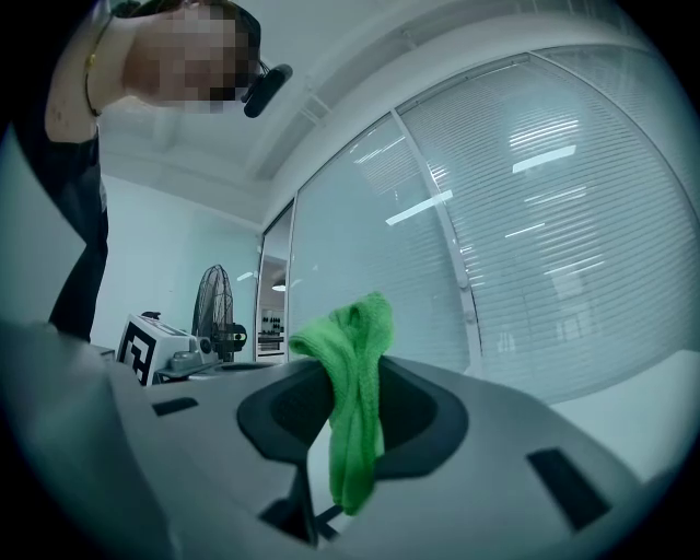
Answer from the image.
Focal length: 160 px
**Question:** Distance of the spot at x=361, y=200 from the lens, in metres? Digits only.
**Answer:** 0.805

**Question:** Hey, which is nearer the camera, the spot at x=328, y=358 or the spot at x=216, y=328?
**Answer:** spot at x=328, y=358

**Question:** Quick one: depth of the spot at x=296, y=347, in metres? Digits only.
**Answer:** 0.097

**Question:** what is distance of the spot at x=243, y=206 to the camera
[metres] Digits only.
**Answer:** 1.804

**Question:** Depth reading at the spot at x=422, y=308, in metres? Digits only.
**Answer:** 0.530

**Question:** What depth does the camera see the spot at x=257, y=265 at, in metres? Digits only.
**Answer:** 1.792

